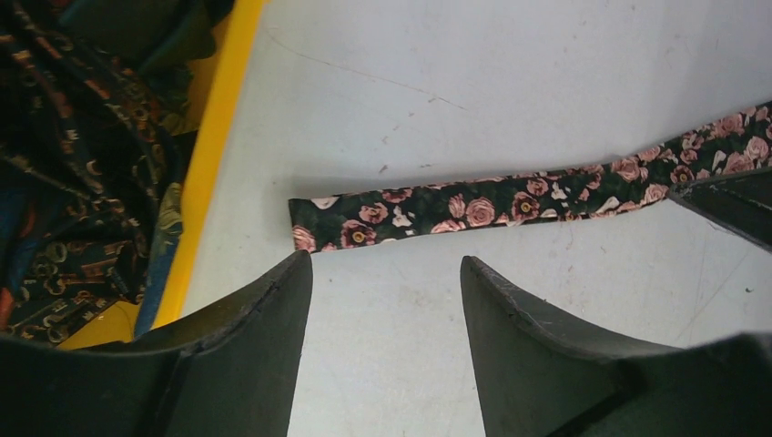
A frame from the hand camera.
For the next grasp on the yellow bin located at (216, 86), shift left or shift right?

Left.

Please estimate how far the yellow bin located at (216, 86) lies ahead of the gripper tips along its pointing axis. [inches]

3.2 in.

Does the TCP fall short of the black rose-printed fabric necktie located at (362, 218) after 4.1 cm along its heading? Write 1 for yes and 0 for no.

1

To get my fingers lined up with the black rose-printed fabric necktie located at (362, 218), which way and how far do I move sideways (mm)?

14 mm to the left.

